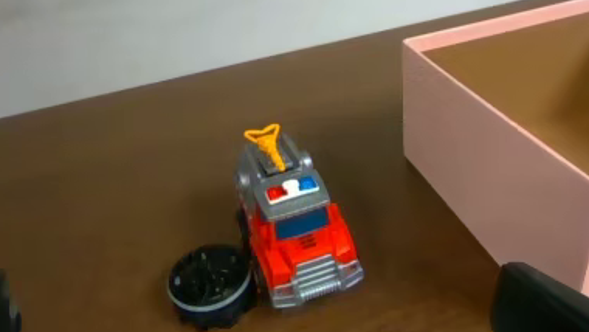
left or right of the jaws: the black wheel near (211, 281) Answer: left
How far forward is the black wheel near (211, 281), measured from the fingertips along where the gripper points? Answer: roughly 15.9 centimetres
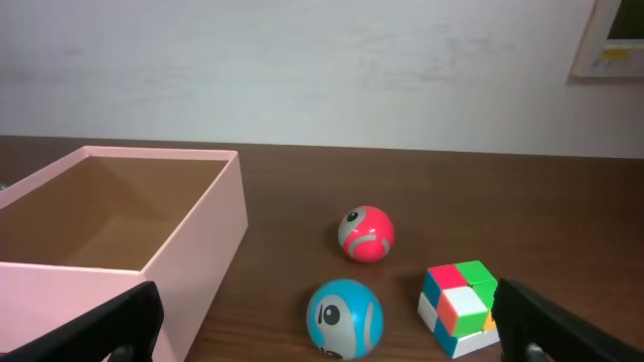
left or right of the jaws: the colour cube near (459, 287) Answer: right
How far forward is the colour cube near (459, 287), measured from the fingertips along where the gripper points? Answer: roughly 12.9 centimetres
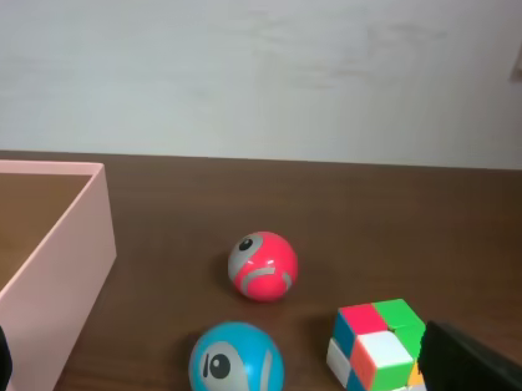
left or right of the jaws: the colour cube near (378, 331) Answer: right
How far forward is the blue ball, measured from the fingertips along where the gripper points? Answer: roughly 10.2 centimetres
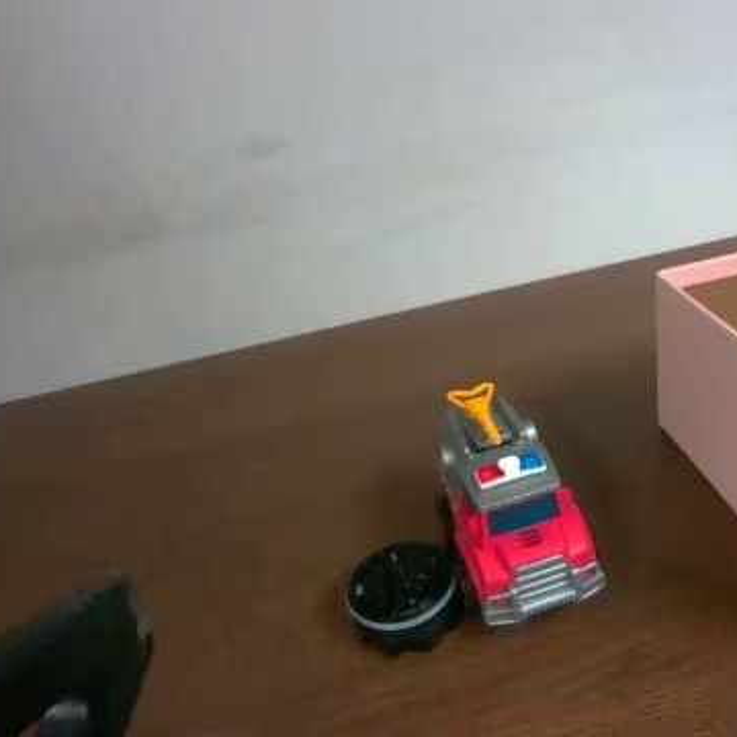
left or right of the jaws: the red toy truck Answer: right
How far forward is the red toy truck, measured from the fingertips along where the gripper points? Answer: roughly 15.8 centimetres
